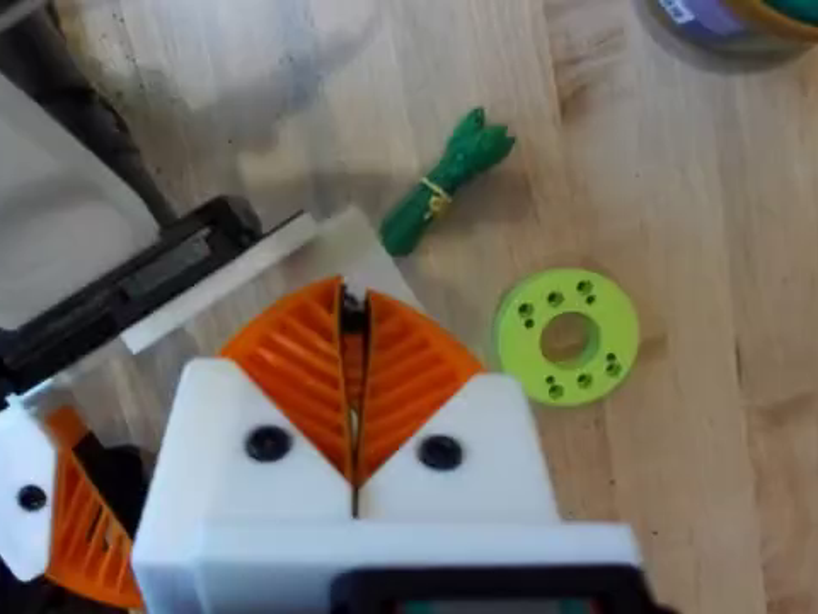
Width of the lime-green disc at pixel (571,382) greater than 20 centimetres?
No
